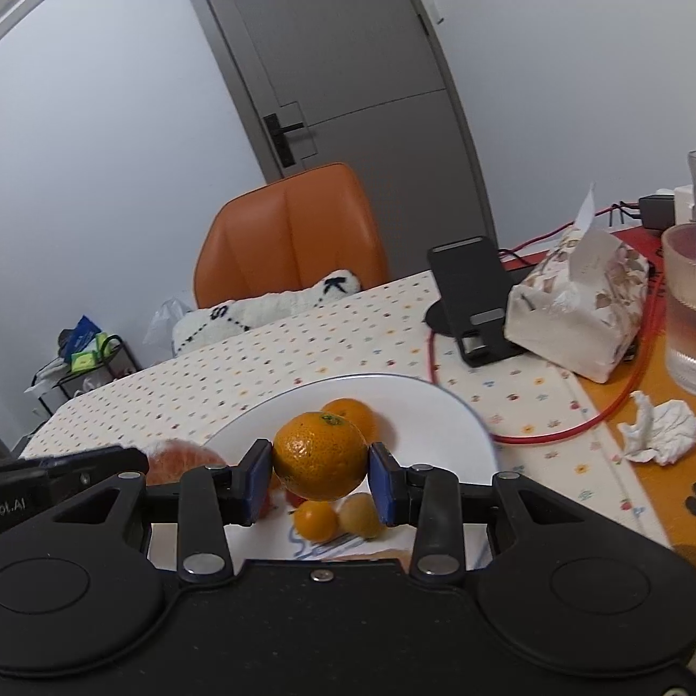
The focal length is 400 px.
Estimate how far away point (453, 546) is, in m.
0.062
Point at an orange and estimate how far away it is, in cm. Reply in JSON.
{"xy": [320, 453], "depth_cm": 12.9}
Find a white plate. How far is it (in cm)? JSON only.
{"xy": [424, 424], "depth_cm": 23.7}
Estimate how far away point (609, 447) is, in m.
0.185
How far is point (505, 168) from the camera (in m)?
1.250
